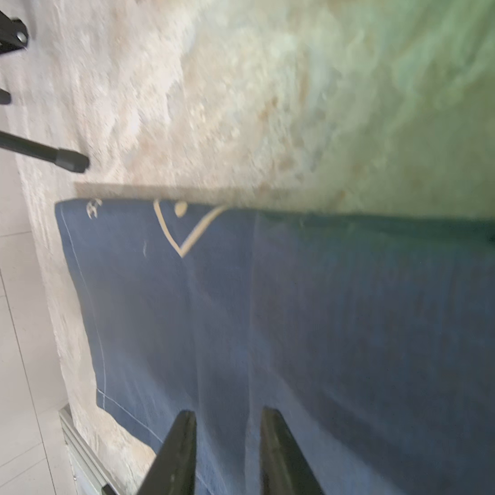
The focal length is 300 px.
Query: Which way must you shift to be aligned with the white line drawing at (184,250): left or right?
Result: Left
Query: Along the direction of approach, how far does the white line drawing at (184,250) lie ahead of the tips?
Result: About 10.6 centimetres
